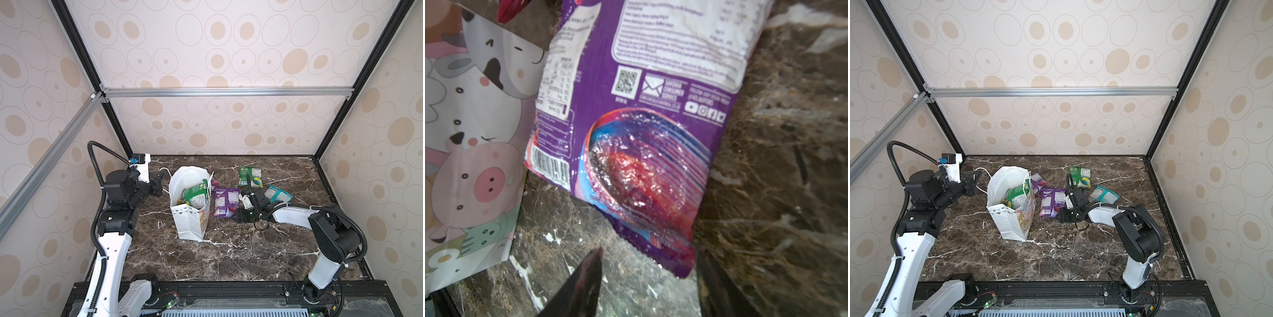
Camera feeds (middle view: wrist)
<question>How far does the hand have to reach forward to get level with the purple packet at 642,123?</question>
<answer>1.3cm.</answer>
